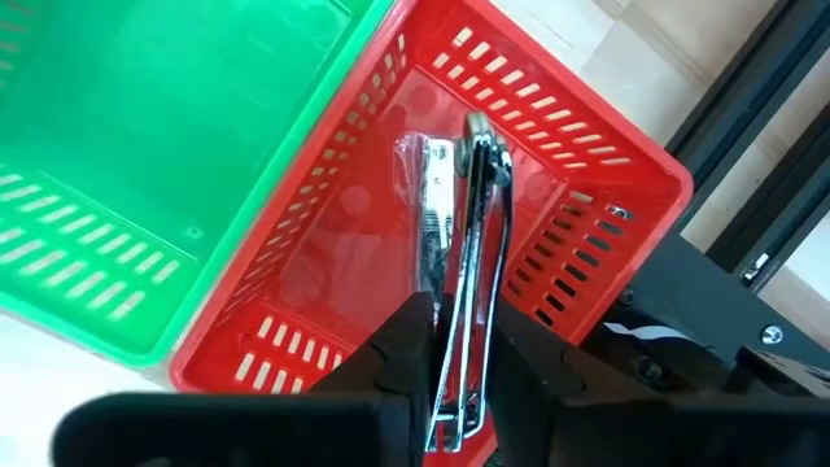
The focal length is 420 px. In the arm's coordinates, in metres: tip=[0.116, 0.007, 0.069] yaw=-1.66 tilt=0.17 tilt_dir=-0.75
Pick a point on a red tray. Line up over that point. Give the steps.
Red tray: at (315, 283)
Spot straight below the gripper: (419, 235)
Offset right in the picture ≈ -0.047 m
Offset up in the picture ≈ -0.021 m
Picture right, in the arm's axes = (cos(yaw), sin(yaw)) = (cos(-1.66), sin(-1.66)) = (-0.089, -0.996)
Picture up, in the arm's axes = (-sin(yaw), cos(yaw)) = (0.996, -0.089)
Move = offset right * picture right + offset up * picture up = -0.047 * (-0.089, -0.996) + (-0.021) * (0.996, -0.089) = (-0.017, 0.049) m
New position = tip + move = (0.116, 0.007) + (-0.017, 0.049) = (0.099, 0.056) m
Length of the move = sqrt((-0.017)^2 + 0.049^2) = 0.052 m
Lined up before moving (within 0.02 m)? 0.052 >= 0.02, so no
